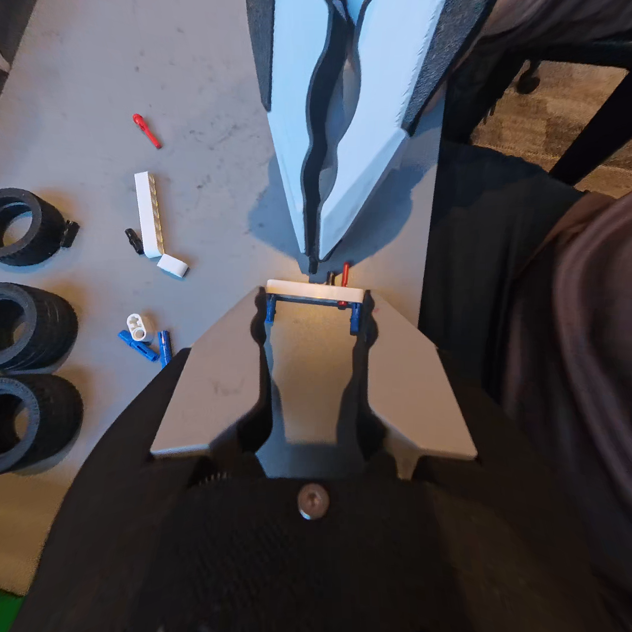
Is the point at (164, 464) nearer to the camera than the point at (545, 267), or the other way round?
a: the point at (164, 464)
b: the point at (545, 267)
a
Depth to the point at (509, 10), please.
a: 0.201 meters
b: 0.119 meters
b
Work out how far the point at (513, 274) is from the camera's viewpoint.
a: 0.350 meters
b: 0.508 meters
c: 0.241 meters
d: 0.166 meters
c
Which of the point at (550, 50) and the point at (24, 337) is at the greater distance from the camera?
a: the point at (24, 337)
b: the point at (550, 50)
b
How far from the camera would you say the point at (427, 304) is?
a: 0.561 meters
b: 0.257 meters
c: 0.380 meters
b
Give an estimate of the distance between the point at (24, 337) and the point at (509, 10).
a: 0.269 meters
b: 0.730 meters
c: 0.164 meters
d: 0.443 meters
a
